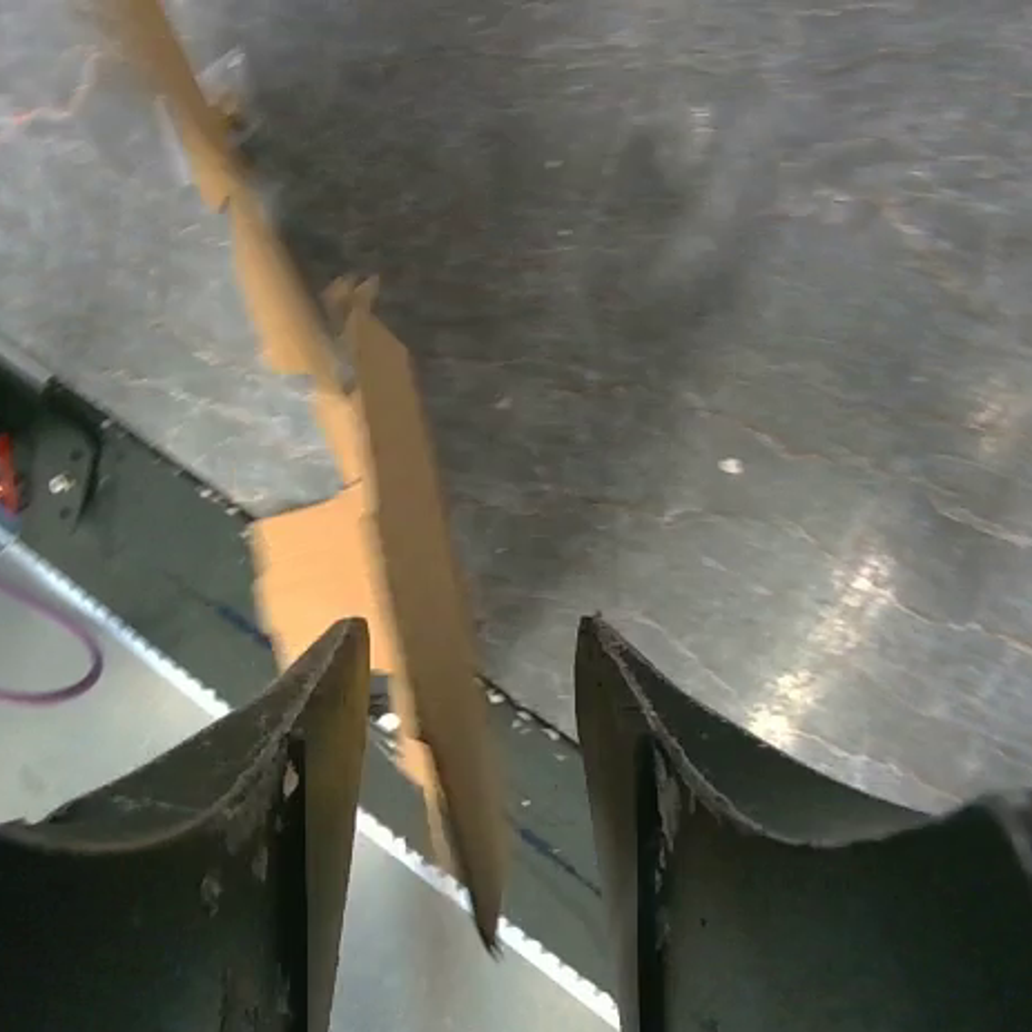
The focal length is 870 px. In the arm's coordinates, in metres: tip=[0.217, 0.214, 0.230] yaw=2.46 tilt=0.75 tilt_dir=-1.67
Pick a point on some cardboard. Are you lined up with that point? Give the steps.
Cardboard: pixel (310, 589)
Going straight down, the gripper lands at: (723, 446)
Offset right in the image ≈ -0.191 m
Offset up in the image ≈ -0.083 m
Image right, in the arm's axes = (cos(yaw), sin(yaw)) = (cos(2.46), sin(2.46)) = (-0.777, 0.630)
Image up, in the arm's axes = (-sin(yaw), cos(yaw)) = (-0.630, -0.777)
Move = offset right × image right + offset up × image up = -0.191 × (-0.777, 0.630) + (-0.083) × (-0.630, -0.777) = (0.201, -0.056) m
Target = tip + move = (0.217, 0.214) + (0.201, -0.056) = (0.418, 0.158) m
Distance to move = √(0.201² + (-0.056)²) = 0.209 m
Lined up (within 0.02 m)? 0.209 ≥ 0.02, so no
